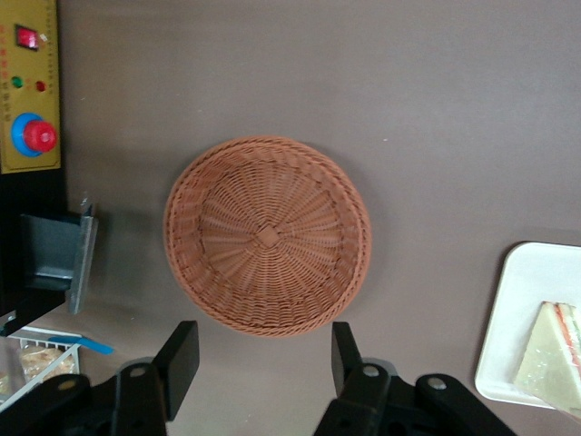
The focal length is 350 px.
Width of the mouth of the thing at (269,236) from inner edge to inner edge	0.27 metres
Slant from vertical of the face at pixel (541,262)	89°
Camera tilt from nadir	17°
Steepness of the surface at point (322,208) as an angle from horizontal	1°
